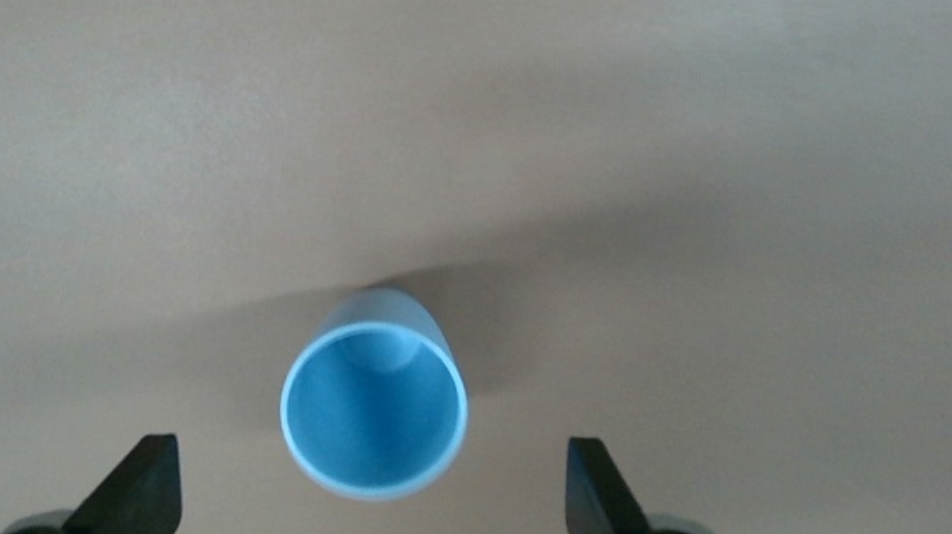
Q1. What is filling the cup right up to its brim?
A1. Nothing; the cup looks empty.

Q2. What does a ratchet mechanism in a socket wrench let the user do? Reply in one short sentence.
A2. It lets them keep turning a fastener in one direction by swinging the handle back and forth without removing the wrench.

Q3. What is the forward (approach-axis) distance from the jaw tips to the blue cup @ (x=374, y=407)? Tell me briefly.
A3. Looks like 17.3 cm.

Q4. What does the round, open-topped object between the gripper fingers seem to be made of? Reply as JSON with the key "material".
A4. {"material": "plastic"}

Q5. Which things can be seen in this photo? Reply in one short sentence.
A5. A blue cup on a plain greyish-beige surface, with two dark gripper fingers at the bottom edge.

